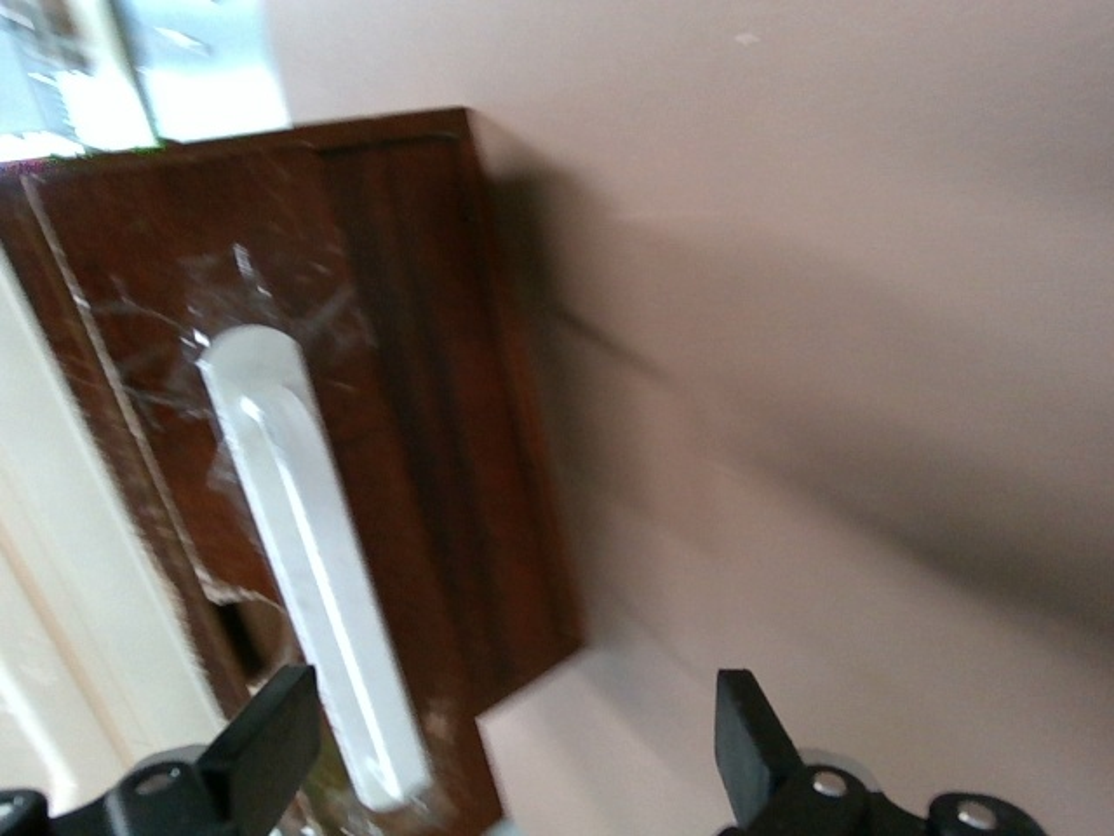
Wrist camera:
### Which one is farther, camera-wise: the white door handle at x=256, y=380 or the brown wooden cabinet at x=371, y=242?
brown wooden cabinet

